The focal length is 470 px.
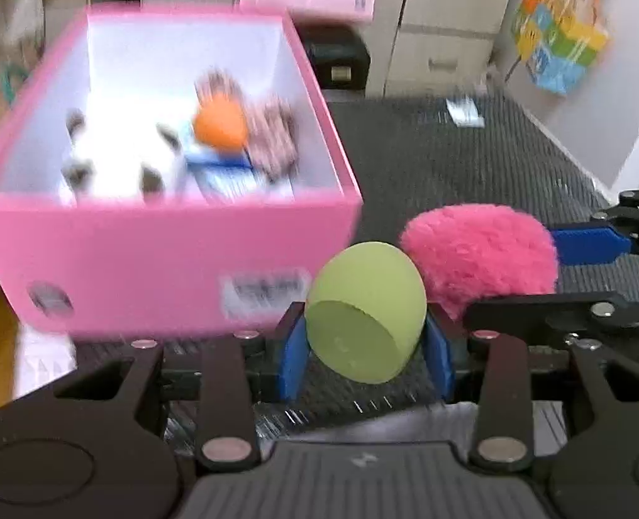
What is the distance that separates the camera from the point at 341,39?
0.996 meters

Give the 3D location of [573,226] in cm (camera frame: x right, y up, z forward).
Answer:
(10.7, 1.2, 17.7)

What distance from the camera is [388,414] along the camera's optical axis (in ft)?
0.863

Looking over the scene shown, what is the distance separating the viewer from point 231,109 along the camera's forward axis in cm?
33.0

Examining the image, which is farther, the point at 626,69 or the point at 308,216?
the point at 626,69

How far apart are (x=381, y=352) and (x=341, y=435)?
14.3 cm

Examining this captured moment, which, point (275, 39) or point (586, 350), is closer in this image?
point (586, 350)

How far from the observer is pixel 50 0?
0.978 m

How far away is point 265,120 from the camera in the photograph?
34.6 centimetres

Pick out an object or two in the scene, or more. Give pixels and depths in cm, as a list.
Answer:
- pink box (147, 256): 22.3 cm
- orange sponge (219, 128): 32.5 cm
- green sponge (365, 312): 12.4 cm

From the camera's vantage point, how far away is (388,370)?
0.129 metres

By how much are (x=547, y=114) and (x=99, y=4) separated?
4.165 feet

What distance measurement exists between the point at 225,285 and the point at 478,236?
142 mm

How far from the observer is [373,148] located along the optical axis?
0.458m

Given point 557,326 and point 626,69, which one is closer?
point 557,326

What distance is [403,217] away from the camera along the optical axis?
1.285 feet

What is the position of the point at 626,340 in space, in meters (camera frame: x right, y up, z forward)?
(0.084, -0.025, 0.109)

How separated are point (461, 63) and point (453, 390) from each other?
141.8 cm
